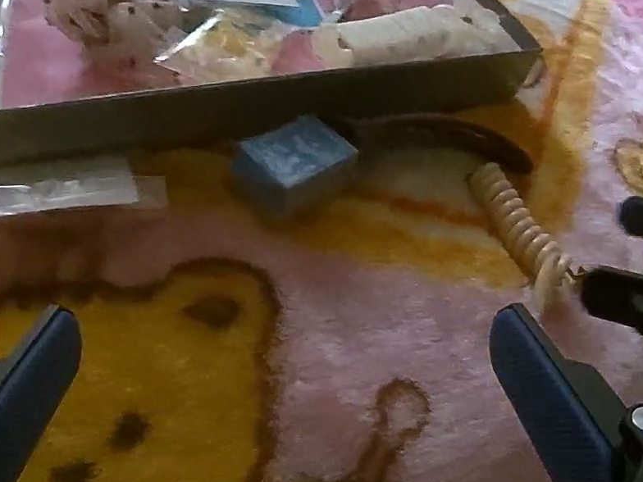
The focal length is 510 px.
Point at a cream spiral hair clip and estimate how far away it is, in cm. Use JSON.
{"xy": [517, 230], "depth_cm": 20.3}
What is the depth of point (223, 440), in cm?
14.4
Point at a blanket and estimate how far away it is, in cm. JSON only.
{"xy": [202, 439], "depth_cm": 14.4}
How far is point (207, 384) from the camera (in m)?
0.16
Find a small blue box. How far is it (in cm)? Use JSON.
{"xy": [294, 169], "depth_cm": 18.8}
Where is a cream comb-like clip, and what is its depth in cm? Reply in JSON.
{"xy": [415, 34], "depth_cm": 23.9}
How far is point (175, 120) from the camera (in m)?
0.20
